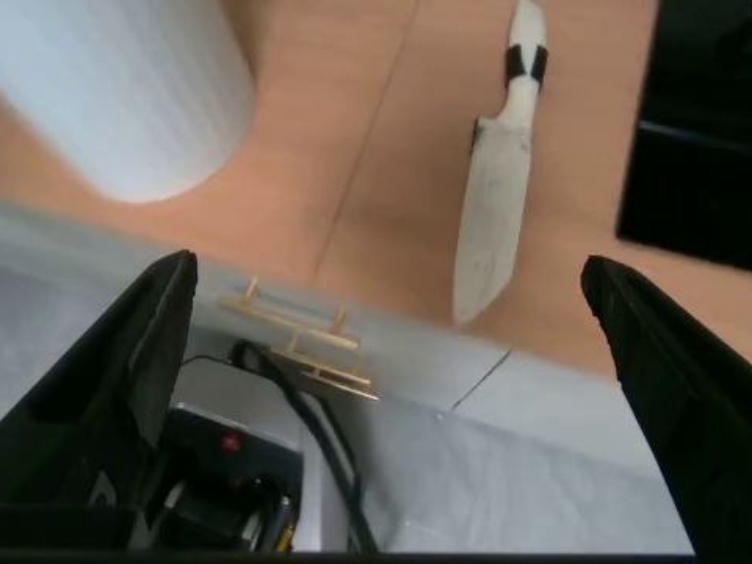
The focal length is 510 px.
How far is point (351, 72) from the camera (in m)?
0.43
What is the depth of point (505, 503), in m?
1.07
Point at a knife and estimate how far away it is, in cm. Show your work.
Position in the image: (503, 133)
Edge pixels: (471, 158), (528, 167)
Size in the image = √((528 - 471)² + (167 - 158)²) = 58 px
Actual size ≈ 4.4 cm
Depth = focal length × actual size / size in the image = 510 × 4.4 / 58 = 38.7 cm
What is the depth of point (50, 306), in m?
1.27
